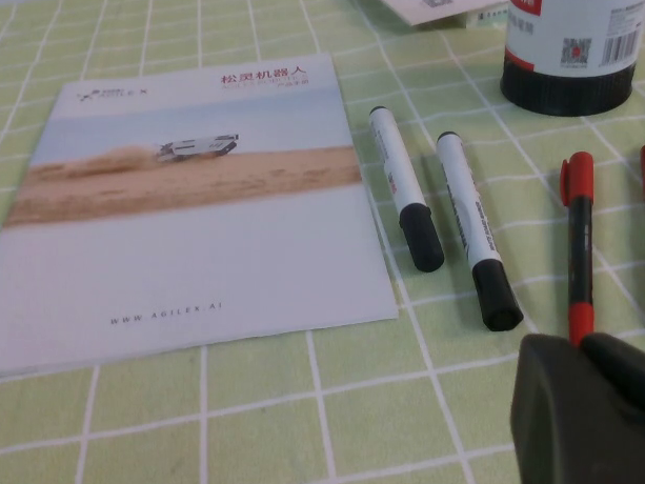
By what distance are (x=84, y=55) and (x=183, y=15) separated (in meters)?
0.10

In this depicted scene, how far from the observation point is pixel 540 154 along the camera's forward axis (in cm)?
37.7

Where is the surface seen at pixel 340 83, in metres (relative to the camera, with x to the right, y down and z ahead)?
(0.013, -0.116, 0.470)

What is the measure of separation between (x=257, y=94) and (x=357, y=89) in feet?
0.24

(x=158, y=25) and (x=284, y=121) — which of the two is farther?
(x=158, y=25)

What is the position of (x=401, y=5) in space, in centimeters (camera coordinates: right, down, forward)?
(6.4, -19.3, 52.5)

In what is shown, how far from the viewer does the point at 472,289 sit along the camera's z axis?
0.30 m

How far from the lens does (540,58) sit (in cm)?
39.0

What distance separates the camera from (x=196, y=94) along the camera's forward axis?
48.2 centimetres

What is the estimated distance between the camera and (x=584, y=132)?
1.277ft

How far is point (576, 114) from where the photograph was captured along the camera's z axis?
0.40 m

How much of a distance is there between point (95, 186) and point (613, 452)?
0.37 m

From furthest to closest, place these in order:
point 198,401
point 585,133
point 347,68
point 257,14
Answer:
1. point 257,14
2. point 347,68
3. point 585,133
4. point 198,401

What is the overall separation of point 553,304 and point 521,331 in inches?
0.89

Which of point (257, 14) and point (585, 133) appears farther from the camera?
point (257, 14)

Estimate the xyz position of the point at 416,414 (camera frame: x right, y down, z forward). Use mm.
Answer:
(37, 68, 253)

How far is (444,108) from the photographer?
1.401 feet

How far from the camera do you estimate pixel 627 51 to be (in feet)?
1.25

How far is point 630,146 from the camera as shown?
373 mm

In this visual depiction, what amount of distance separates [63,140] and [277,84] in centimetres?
15.7

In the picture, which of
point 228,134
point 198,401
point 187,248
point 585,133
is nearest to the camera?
point 198,401

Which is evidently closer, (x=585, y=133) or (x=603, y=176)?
(x=603, y=176)

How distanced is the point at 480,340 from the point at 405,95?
224mm
